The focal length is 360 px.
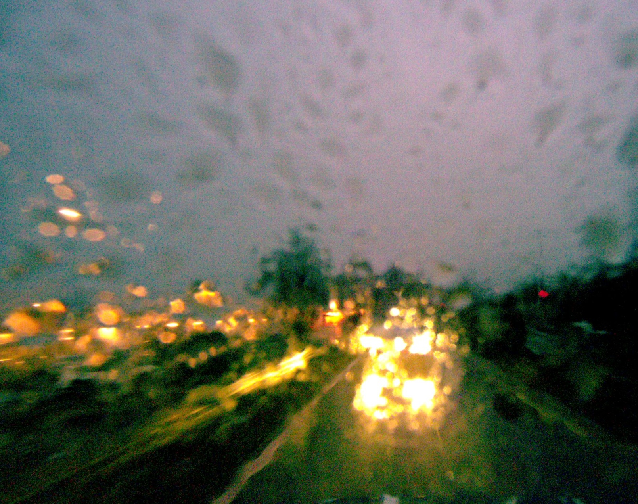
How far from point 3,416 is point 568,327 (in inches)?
1087

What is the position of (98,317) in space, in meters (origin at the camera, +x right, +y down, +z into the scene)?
(-24.32, 7.83, 46.39)

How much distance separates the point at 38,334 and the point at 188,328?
65.5 ft

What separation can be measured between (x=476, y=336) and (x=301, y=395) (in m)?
13.4

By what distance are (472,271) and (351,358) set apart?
8974 millimetres

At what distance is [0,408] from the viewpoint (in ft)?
47.8

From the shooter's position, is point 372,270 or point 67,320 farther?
point 67,320

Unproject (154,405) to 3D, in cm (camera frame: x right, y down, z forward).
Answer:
(-693, 668, 1651)

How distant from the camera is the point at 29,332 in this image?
40597mm

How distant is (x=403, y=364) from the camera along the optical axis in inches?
410

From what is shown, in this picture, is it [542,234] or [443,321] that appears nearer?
[542,234]

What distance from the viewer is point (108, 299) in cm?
8194

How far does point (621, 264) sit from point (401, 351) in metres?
7.44

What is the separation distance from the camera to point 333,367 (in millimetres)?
11677

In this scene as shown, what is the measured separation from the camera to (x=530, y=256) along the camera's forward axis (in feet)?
90.6

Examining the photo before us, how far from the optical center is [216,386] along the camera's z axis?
19197mm

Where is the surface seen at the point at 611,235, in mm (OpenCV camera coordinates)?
(3397, -243, 3718)

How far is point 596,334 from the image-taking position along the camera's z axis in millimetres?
15771

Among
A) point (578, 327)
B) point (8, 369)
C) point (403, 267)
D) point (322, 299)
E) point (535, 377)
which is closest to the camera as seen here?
point (535, 377)

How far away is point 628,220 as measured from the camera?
3.73m

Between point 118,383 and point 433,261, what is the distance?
1972 inches

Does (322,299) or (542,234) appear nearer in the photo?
(322,299)

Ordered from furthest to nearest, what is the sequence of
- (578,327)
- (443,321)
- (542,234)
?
(443,321) → (542,234) → (578,327)
